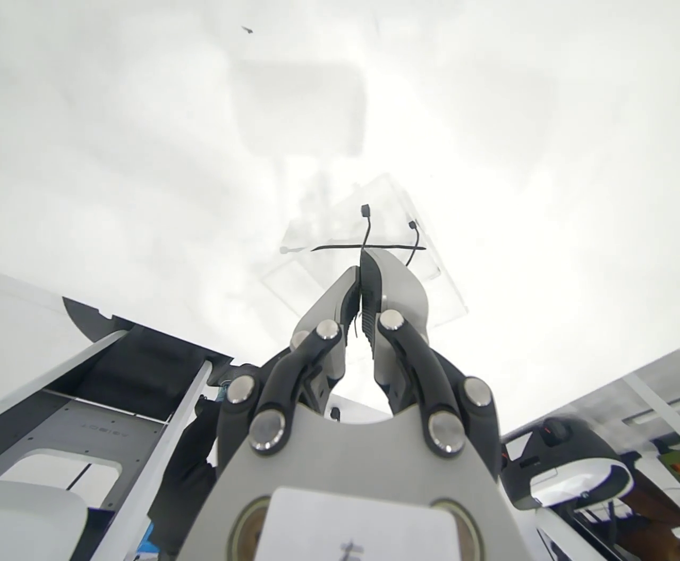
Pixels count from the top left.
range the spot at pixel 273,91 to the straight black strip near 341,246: 9.7 cm
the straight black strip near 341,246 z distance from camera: 17.1 cm
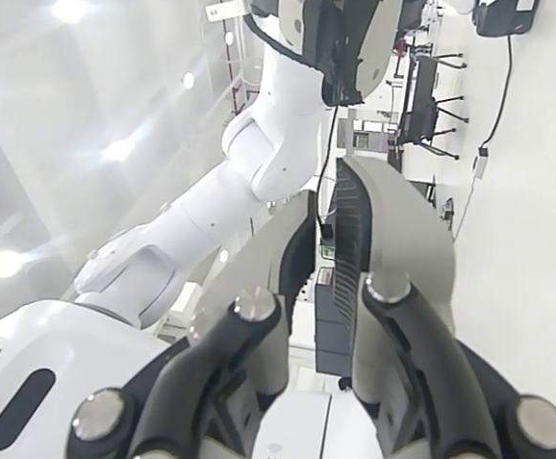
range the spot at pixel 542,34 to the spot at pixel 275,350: 303.3 cm
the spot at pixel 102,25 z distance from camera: 503.3 cm
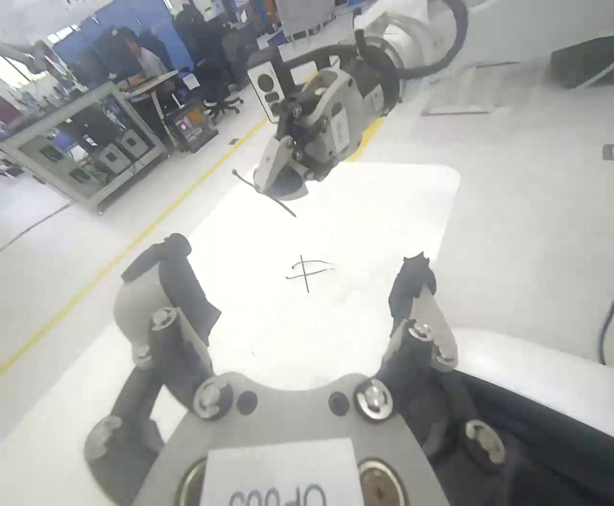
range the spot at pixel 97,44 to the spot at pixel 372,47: 369.0 cm
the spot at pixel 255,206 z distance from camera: 59.2 cm
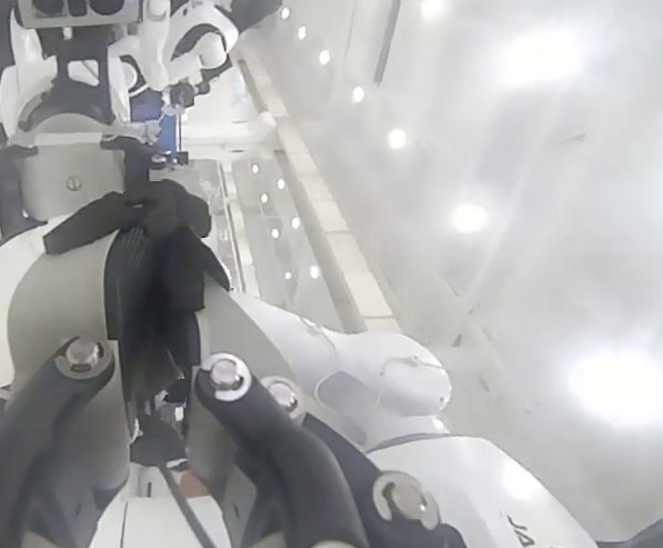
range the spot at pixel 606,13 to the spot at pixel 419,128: 184.3 cm
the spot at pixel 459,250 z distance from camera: 540.8 cm
